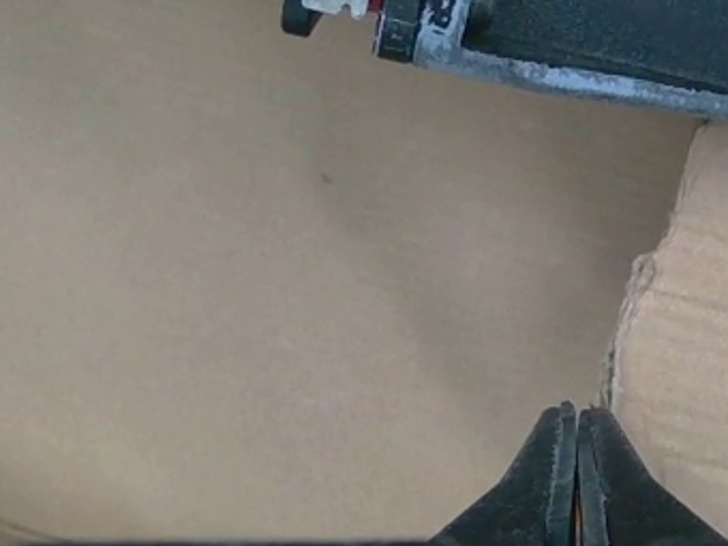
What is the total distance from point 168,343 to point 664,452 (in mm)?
146

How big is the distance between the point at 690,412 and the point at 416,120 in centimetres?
11.1

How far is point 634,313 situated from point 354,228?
10.3 cm

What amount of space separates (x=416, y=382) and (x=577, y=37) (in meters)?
0.127

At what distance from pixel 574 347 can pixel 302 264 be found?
2.83 inches

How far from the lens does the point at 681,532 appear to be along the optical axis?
0.285 feet

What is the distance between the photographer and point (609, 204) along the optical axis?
215 millimetres

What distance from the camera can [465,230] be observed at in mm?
229

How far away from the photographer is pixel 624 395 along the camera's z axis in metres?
0.149

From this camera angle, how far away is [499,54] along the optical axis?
0.121 metres

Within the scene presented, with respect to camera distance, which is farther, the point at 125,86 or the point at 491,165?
the point at 125,86

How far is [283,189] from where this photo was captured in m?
0.246

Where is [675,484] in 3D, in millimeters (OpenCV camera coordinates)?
(53, 36, 152)

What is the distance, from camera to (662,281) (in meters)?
0.147

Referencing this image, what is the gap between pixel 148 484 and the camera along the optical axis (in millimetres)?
264

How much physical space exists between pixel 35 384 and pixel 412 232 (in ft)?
0.365

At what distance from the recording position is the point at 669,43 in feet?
0.410

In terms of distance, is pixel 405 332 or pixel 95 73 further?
pixel 95 73

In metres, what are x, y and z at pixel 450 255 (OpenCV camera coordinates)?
(0.022, -0.004, 0.231)

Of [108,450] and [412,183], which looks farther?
[108,450]

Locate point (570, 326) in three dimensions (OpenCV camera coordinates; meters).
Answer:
(0.050, 0.013, 0.221)
